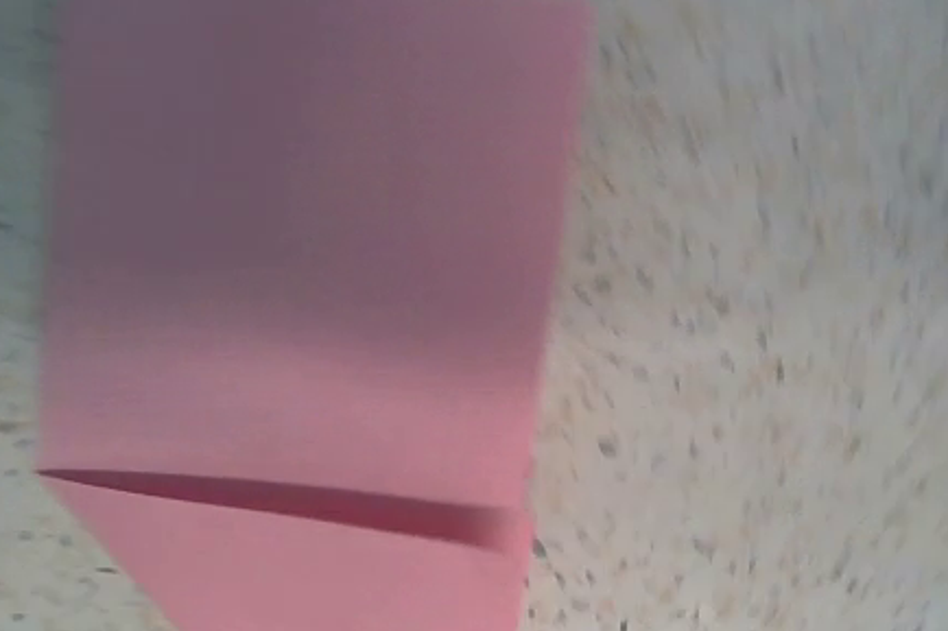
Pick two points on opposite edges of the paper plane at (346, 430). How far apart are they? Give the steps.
Actual size ≈ 9.9 cm
Edges: (39, 394), (532, 452)
Apparent size = √((532 − 39)² + (452 − 394)²) = 496 px
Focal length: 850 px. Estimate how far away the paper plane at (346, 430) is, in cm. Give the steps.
Distance from the camera = focal length × actual size / apparent size = 850 × 9.9 / 496 = 17.0 cm
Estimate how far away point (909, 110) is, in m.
0.192
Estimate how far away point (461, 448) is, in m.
0.179
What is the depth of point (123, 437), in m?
0.164
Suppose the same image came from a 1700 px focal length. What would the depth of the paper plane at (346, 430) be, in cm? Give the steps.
Distance from the camera = focal length × actual size / apparent size = 1700 × 9.9 / 496 = 33.9 cm
